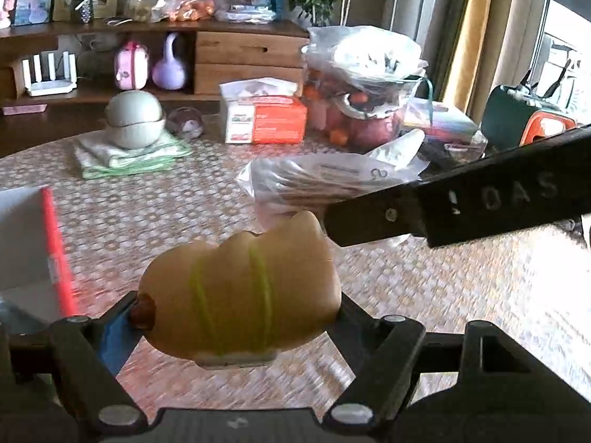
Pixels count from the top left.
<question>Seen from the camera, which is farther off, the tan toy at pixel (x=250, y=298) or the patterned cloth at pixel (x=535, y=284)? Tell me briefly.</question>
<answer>The patterned cloth lies farther out.</answer>
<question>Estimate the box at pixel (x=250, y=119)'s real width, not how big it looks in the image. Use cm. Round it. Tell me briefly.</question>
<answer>It measures about 14 centimeters.</answer>
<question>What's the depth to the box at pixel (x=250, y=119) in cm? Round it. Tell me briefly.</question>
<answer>That's 62 centimeters.</answer>
